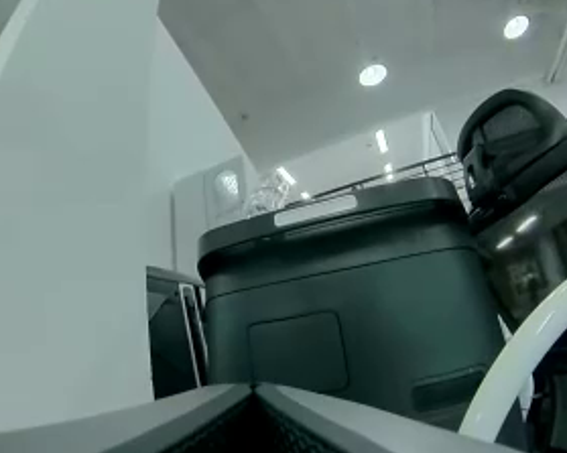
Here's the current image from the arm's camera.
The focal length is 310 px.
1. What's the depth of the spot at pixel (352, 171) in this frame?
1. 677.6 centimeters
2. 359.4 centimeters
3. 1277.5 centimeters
1. 677.6 centimeters
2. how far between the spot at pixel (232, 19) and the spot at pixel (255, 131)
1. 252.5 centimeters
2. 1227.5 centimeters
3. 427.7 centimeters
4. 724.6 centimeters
1. 252.5 centimeters
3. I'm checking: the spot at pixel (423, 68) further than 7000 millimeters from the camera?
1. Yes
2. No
2. No
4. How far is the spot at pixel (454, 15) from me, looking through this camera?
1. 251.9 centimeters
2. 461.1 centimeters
2. 461.1 centimeters
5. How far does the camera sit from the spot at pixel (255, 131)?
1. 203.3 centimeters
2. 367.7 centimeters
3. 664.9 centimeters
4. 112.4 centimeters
3. 664.9 centimeters
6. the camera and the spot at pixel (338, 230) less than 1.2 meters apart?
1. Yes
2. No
1. Yes
